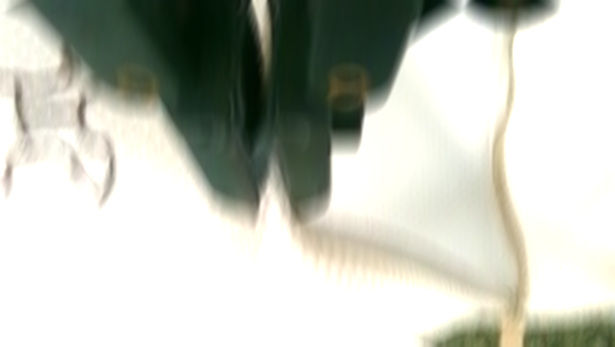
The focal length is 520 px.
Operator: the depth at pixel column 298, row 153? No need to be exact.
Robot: approximately 9 cm
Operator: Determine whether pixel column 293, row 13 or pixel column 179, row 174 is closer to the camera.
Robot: pixel column 293, row 13
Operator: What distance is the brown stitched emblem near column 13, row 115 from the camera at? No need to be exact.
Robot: approximately 17 cm
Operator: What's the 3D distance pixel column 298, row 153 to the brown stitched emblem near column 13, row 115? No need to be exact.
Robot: approximately 13 cm
